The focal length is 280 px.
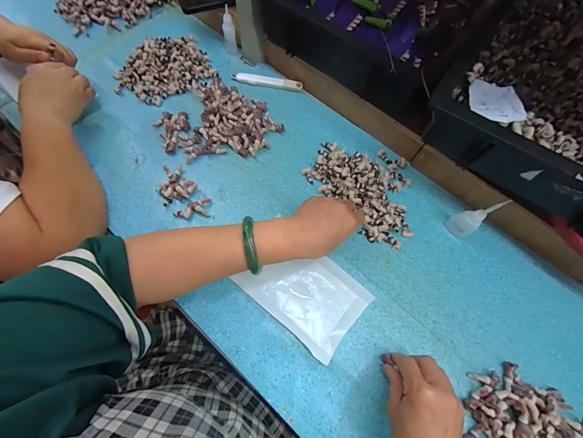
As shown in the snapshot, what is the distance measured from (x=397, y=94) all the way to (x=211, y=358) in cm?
52.9

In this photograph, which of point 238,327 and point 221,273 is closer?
point 221,273

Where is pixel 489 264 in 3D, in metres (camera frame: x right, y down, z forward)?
(0.304, 0.070, 0.429)

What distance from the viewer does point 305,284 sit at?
41.0 cm

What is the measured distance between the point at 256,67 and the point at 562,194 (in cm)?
52.9

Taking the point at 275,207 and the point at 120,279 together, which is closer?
the point at 120,279

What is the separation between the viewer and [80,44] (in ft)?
1.88

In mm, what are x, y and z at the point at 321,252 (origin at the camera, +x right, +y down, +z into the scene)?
(39, 43, 356)

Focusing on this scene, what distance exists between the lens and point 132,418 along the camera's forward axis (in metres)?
0.22

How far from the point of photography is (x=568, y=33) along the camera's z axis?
387mm

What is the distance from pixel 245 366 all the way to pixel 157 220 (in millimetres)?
255

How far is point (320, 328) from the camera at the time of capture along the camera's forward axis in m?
0.38

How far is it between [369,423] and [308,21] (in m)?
0.56

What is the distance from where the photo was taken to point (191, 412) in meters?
0.25

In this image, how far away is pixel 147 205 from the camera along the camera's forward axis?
1.463 feet

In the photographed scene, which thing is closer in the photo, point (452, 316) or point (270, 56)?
point (452, 316)

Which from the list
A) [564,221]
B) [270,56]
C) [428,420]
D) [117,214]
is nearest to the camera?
[428,420]

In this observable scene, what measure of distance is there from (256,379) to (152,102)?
19.56 inches

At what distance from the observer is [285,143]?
1.631ft

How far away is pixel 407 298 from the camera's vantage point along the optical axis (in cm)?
40.6

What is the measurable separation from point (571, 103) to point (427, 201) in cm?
21.9

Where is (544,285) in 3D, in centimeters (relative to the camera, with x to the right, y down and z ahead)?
(38.1, 10.0, 42.1)

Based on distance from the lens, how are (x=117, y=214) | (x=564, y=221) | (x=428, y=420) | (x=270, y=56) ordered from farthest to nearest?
(x=270, y=56) > (x=117, y=214) > (x=564, y=221) > (x=428, y=420)
